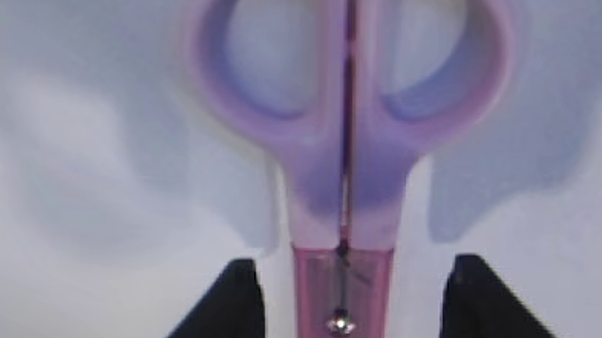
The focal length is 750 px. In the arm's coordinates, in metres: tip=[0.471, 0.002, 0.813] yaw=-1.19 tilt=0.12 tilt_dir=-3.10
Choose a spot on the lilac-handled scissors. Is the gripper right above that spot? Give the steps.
Lilac-handled scissors: pixel (351, 150)
Where the gripper would land: (350, 222)
Error right in the picture ≈ 0.000 m
Error up in the picture ≈ 0.013 m
Picture right, in the arm's axes = (cos(yaw), sin(yaw)) = (cos(-1.19), sin(-1.19)) = (0.372, -0.928)
Picture up, in the arm's axes = (-sin(yaw), cos(yaw)) = (0.928, 0.372)
Move = error right × picture right + error up × picture up = 0.000 × (0.372, -0.928) + 0.013 × (0.928, 0.372) = (0.012, 0.005) m
Goal = tip + move = (0.471, 0.002) + (0.012, 0.005) = (0.483, 0.007) m
Distance to move = √(0.012² + 0.005²) = 0.013 m
Lined up (within 0.02 m)? 0.013 < 0.02, so yes
